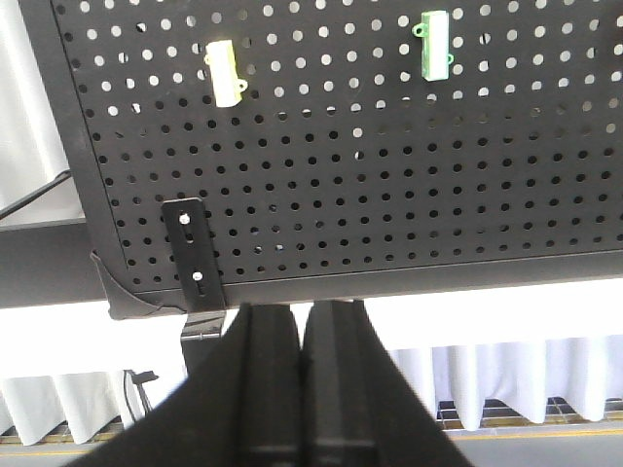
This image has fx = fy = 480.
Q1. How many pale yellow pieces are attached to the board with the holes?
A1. One

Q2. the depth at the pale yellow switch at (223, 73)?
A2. I'd say 0.294 m.

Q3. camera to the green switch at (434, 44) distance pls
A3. It's about 0.279 m away.

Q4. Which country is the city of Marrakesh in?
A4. Marrakesh is in Morocco.

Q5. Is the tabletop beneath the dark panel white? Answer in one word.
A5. Yes

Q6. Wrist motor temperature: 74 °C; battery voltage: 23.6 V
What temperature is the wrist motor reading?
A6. The wrist motor is reading 74 °C.

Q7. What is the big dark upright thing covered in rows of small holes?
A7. A pegboard panel

